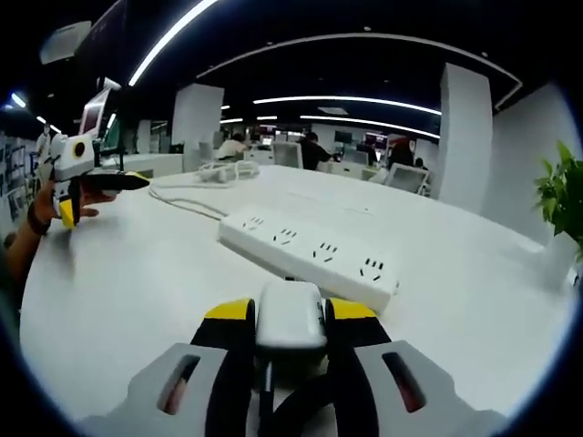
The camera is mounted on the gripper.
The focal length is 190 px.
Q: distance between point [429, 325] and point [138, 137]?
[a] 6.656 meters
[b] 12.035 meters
a
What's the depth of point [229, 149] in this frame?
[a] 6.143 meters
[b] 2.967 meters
b
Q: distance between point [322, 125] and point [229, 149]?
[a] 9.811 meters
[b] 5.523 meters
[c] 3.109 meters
c
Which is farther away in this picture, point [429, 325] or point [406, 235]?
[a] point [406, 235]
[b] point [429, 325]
a
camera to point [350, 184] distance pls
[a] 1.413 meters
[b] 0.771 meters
b
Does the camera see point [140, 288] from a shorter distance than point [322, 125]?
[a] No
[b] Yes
b
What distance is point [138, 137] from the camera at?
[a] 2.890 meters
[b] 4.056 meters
b
